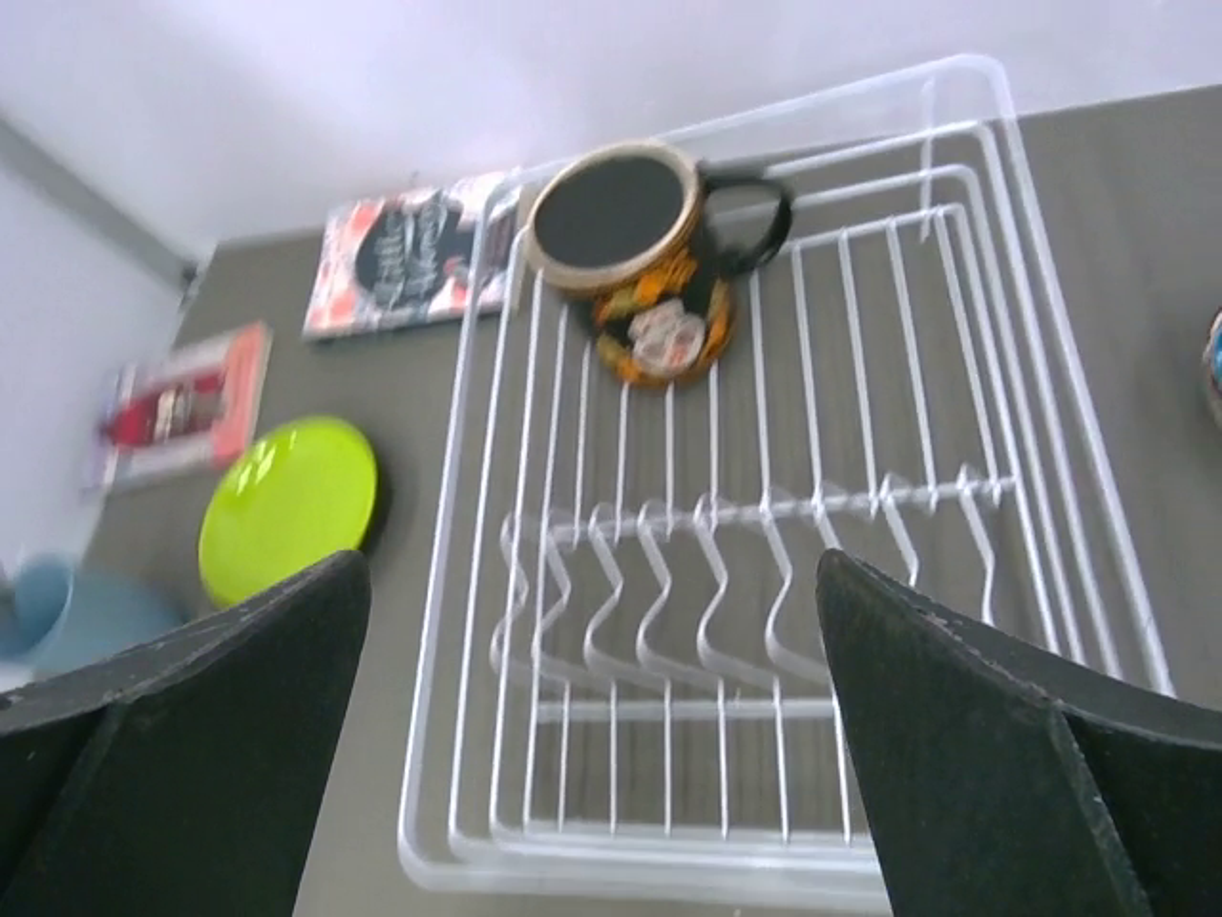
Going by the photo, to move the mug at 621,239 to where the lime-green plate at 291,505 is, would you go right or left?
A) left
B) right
A

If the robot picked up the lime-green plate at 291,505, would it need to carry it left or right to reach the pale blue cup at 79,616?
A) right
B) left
B

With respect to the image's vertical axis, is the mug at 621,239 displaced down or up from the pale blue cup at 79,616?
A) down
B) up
B

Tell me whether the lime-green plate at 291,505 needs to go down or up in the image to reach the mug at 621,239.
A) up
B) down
A

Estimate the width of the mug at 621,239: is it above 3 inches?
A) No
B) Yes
B

